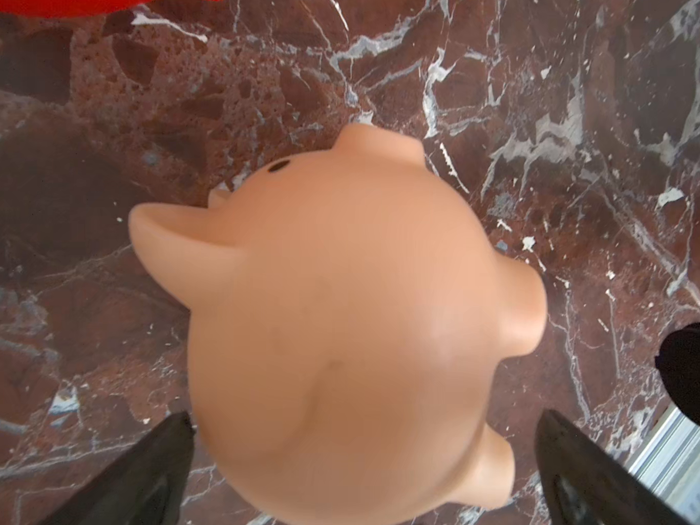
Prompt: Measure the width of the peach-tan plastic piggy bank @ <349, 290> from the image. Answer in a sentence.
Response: The physical width of the peach-tan plastic piggy bank @ <349, 290> comes out to 10.2 cm.

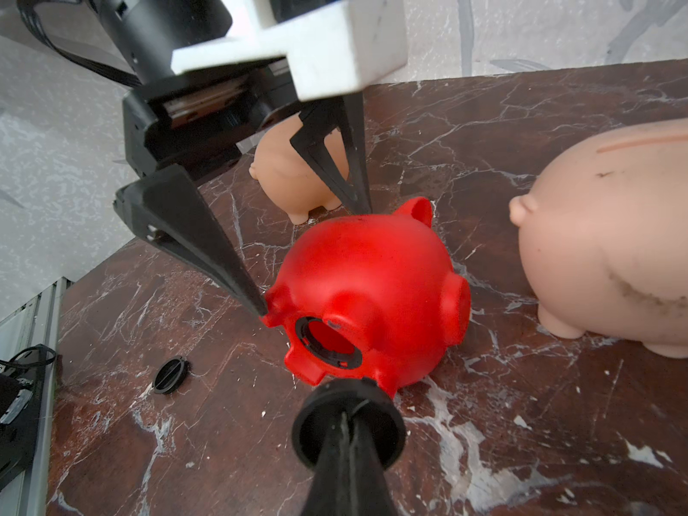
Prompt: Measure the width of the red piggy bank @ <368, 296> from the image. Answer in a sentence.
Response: The physical width of the red piggy bank @ <368, 296> comes out to 10.5 cm.

